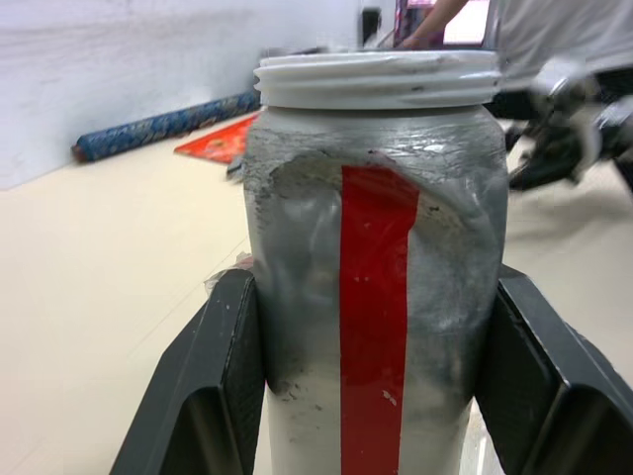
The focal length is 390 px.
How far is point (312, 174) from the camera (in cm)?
6.3
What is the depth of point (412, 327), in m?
0.066
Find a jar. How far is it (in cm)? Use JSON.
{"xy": [375, 296], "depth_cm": 6.4}
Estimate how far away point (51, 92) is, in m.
0.607
